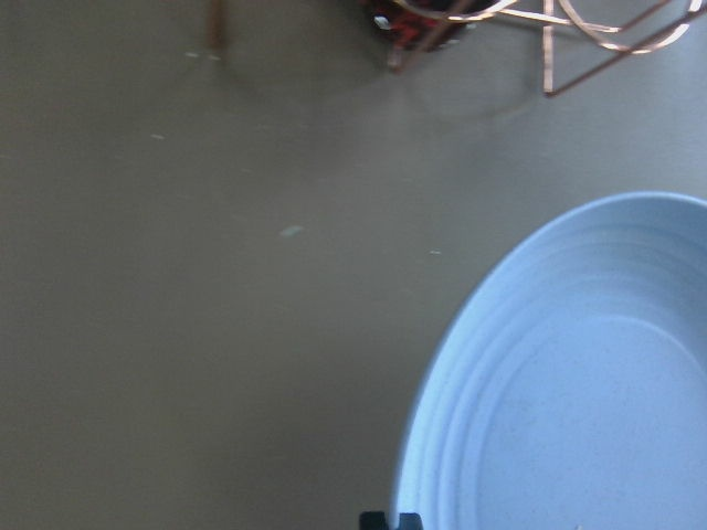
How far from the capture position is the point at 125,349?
0.223 meters

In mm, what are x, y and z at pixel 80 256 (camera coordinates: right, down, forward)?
(-118, -5, 221)

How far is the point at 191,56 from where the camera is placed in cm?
23.7

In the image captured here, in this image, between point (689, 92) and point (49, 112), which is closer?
point (49, 112)

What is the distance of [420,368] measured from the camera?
26.0 cm

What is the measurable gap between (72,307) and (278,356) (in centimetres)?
9.1

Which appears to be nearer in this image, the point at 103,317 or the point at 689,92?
the point at 103,317

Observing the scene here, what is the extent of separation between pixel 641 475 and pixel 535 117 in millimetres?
185

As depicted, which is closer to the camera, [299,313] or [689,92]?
[299,313]

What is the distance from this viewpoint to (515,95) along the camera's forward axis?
0.281 meters

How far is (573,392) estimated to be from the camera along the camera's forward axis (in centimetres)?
18.4

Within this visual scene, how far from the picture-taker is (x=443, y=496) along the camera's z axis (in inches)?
6.53

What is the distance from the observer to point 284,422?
0.240 meters

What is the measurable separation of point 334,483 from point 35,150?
20.0 cm

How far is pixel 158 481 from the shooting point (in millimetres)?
223

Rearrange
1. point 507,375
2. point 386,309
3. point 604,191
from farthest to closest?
point 604,191 > point 386,309 > point 507,375

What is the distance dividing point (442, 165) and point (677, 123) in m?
0.159

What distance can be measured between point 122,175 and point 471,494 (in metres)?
0.191

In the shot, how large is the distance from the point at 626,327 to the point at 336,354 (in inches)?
4.95

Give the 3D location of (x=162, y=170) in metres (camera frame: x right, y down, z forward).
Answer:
(-0.086, -0.044, 0.231)

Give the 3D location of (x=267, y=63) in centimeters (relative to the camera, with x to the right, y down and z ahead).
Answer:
(-4.1, -9.8, 24.6)

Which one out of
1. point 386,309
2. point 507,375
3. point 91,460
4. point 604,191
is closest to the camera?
point 507,375

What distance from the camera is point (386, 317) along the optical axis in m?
0.256
